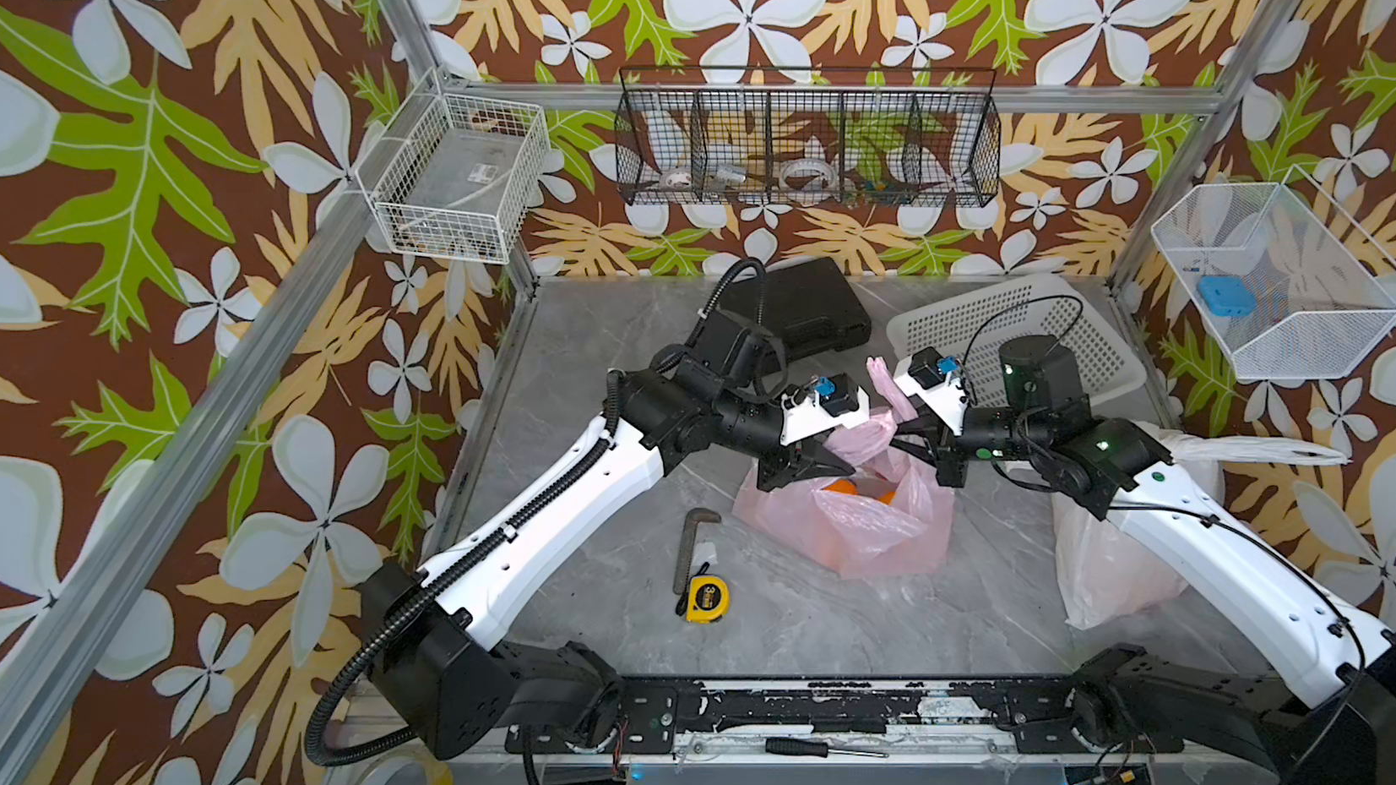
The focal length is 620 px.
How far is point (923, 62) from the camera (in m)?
0.920
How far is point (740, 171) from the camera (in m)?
0.995
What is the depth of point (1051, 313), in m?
1.108
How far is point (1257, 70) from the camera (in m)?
0.902
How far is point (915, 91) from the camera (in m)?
0.933
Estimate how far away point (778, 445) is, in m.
0.620
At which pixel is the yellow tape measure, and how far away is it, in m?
(705, 598), 0.826 m
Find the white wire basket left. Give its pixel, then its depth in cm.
(455, 178), 86.4 cm
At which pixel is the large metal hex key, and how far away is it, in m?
(693, 517), 0.919 m
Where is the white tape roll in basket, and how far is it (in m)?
(800, 172), 1.001 m
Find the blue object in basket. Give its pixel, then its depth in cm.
(1224, 295), 84.2 cm
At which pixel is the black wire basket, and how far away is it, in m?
(698, 135), 0.981 m
